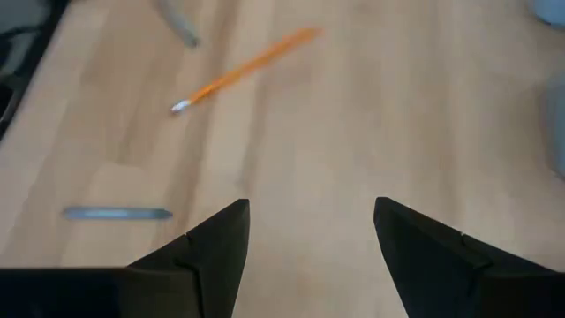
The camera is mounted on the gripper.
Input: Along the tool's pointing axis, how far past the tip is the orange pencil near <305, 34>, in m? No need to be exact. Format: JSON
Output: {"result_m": 0.24}
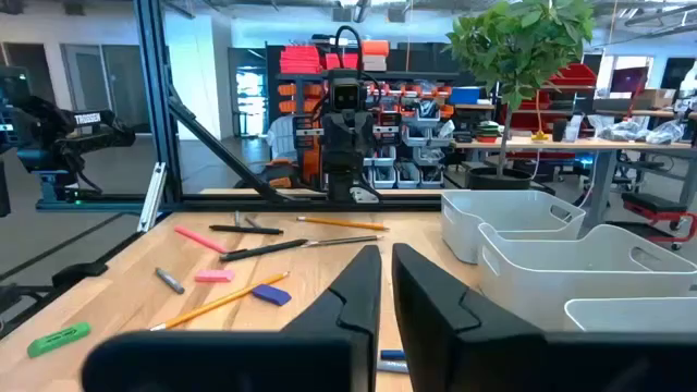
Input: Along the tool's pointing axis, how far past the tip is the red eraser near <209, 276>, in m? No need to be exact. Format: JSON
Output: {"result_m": 0.33}
